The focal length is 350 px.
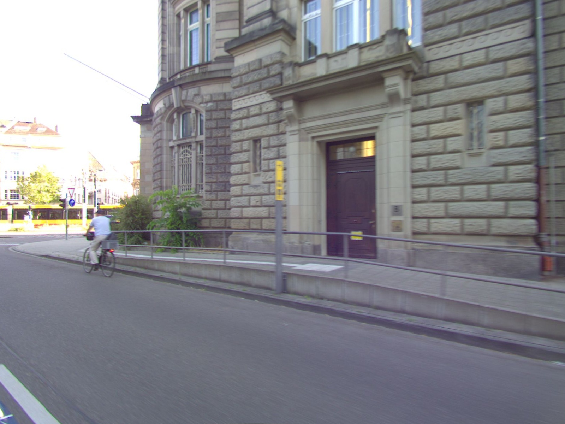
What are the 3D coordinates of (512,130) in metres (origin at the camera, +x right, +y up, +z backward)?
(4.50, 1.55, -7.29)

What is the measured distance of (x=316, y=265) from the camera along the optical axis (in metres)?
8.13

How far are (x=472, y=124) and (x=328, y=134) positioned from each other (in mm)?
3284

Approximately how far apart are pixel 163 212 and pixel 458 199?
9.75 meters

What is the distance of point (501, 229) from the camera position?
290 inches

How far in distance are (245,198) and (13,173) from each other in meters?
70.2

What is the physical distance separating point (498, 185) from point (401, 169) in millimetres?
1883

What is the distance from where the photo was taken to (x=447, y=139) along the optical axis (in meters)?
8.00

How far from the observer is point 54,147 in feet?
210

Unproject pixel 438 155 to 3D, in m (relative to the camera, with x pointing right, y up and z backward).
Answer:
(3.39, 1.20, -7.99)

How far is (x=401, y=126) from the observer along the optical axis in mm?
8349

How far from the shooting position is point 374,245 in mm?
9524

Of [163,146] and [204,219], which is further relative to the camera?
[163,146]

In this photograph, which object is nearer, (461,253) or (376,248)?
(461,253)

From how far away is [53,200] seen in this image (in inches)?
2295

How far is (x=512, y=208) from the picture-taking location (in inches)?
288

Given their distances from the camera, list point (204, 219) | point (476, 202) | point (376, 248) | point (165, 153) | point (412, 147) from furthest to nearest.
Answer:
point (165, 153) > point (204, 219) > point (376, 248) > point (412, 147) > point (476, 202)

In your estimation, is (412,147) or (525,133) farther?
(412,147)

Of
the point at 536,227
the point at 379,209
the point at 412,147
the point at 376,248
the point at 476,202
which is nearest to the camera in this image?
the point at 536,227

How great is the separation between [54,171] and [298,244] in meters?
70.5

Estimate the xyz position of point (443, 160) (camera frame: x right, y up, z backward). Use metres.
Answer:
(3.48, 1.09, -7.93)

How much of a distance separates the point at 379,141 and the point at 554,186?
3801mm

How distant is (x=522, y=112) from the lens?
720 cm
